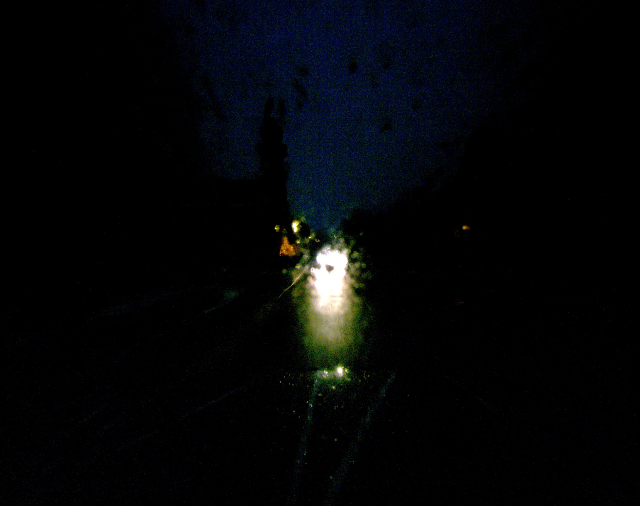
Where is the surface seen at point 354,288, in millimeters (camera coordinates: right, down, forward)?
(1541, 1498, 10354)

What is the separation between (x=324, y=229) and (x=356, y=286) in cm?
2444

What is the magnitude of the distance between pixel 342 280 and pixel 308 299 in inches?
218

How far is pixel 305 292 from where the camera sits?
961cm

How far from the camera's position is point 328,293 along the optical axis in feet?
29.9

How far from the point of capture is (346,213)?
216ft

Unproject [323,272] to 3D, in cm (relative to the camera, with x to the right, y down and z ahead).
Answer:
(17, 135, 1796)

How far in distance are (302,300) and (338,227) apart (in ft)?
196

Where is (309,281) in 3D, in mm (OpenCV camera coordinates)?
(-676, 1498, 13076)

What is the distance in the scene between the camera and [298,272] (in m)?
17.3

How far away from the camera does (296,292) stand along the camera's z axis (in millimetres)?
9532

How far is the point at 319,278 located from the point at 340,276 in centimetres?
150

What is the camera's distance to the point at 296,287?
431 inches

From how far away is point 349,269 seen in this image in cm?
2037

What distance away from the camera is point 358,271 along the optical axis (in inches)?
697

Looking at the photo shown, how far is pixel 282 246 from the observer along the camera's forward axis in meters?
37.5
